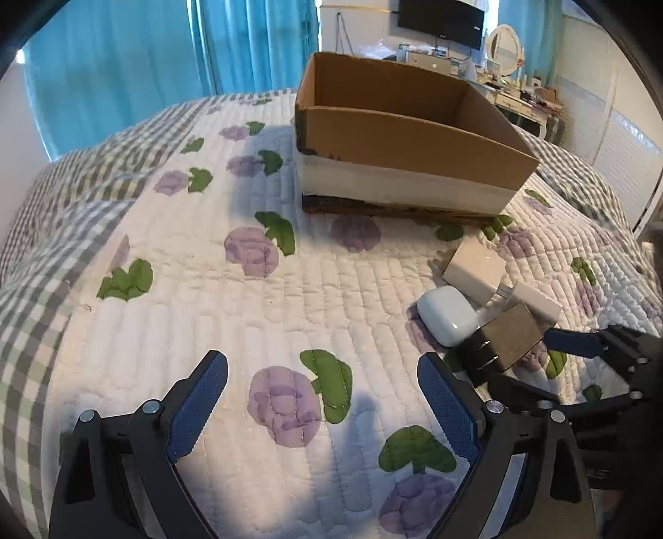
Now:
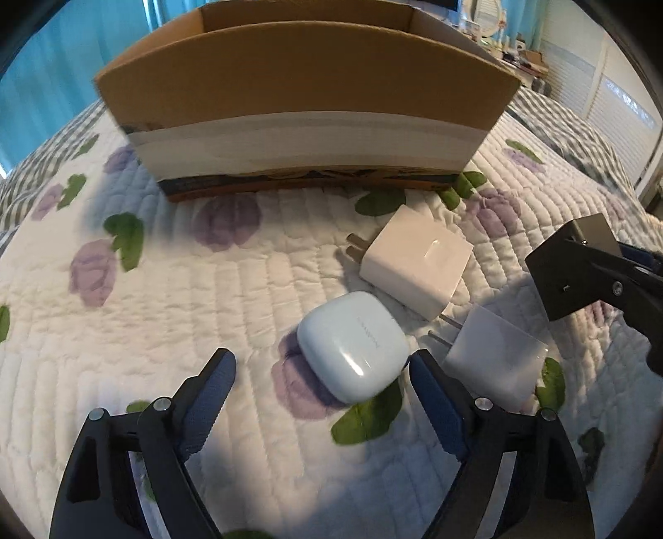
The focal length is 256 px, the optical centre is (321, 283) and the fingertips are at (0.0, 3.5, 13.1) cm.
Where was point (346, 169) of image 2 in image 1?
[433, 209]
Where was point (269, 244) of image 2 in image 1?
[387, 251]
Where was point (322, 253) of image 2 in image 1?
[419, 261]
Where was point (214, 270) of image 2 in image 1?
[353, 264]
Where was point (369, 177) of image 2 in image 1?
[444, 215]
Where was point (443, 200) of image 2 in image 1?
[484, 233]
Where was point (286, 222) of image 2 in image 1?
[396, 239]
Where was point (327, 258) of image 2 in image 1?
[423, 265]
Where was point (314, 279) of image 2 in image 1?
[416, 276]
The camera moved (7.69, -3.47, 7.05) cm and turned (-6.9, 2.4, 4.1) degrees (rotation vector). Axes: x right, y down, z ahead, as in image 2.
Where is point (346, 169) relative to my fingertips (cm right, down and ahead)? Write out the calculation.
In image 1: (433, 209)
Lens distortion: too large to triangulate
Estimated depth ≈ 14.2 cm
Right of the camera ≈ 1.5 cm
Down from the camera ≈ -6.9 cm
From the fingertips = (right, down, depth) − fingertips = (1.5, -6.9, 14.2) − (0.0, 3.5, 13.1) = (1.5, -10.4, 1.1) cm
Between the fingers? no
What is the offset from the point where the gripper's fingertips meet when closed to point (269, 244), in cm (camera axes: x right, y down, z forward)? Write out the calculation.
In image 1: (387, 251)
Lens distortion: small
Without the rotation = (387, 251) rotated by (6.9, -2.4, -4.1) degrees = (374, 215)
Disparity in x = 374 − 269 = 105 px
Pixels from centre = 374 − 321 = 53 px
Depth = (focal length × move right − pixels from centre × move ahead) ÷ disparity = (256 × 7.69 − 53 × 7.05) ÷ 105 = (1968.64 − 373.65) ÷ 105 = 1594.99 ÷ 105 = 15.2 cm
Right of the camera = (x − centre x) × depth ÷ focal length = (269 − 321) × 15.2 ÷ 256 = -3.1 cm
Down from the camera = (y − centre y) × depth ÷ focal length = (244 − 283) × 15.2 ÷ 256 = -2.3 cm
From the fingertips = (right, down, depth) − fingertips = (-3.1, -2.3, 15.2) − (0.0, 3.5, 13.1) = (-3.1, -5.8, 2.1) cm
Between the fingers? no
